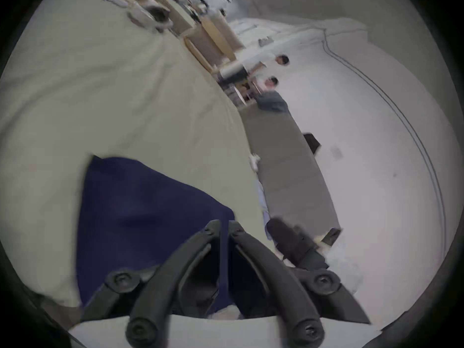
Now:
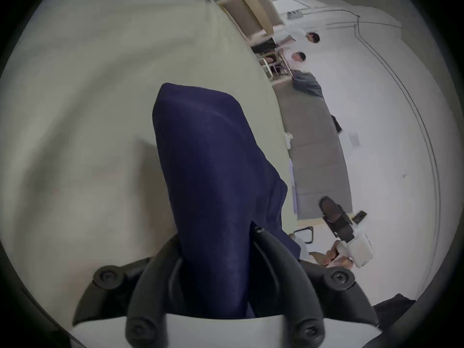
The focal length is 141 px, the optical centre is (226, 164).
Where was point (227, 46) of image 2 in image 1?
[154, 68]
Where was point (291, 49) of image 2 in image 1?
[262, 75]
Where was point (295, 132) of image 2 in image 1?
[262, 152]
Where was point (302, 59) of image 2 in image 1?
[275, 84]
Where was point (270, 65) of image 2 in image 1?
[244, 93]
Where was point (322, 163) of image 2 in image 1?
[296, 180]
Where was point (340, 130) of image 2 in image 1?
[318, 145]
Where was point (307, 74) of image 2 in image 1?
[271, 92]
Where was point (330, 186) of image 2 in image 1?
[308, 204]
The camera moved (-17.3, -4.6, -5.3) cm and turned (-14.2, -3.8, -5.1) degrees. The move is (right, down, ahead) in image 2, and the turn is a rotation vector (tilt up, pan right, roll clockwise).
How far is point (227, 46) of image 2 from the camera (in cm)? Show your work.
In image 1: (154, 68)
Lens distortion: too large to triangulate
Depth ≈ 30.9 cm
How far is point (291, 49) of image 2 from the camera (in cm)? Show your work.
In image 1: (262, 75)
Lens distortion: too large to triangulate
Depth ≈ 211.3 cm
